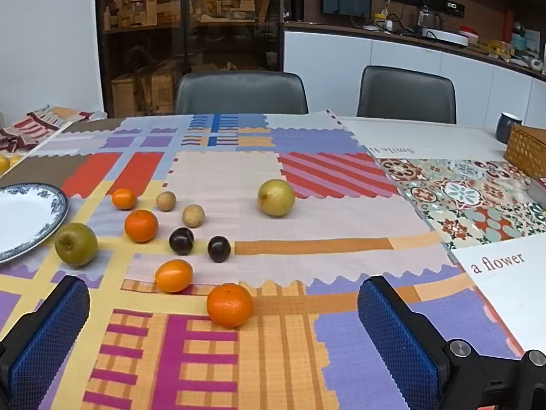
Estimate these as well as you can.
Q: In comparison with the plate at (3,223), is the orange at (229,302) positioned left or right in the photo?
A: right
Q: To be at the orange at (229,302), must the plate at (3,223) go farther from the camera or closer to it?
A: closer
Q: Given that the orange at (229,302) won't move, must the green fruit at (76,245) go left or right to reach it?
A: right
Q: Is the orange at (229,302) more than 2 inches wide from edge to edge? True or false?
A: false
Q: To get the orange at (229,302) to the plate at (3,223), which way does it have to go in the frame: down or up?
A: up
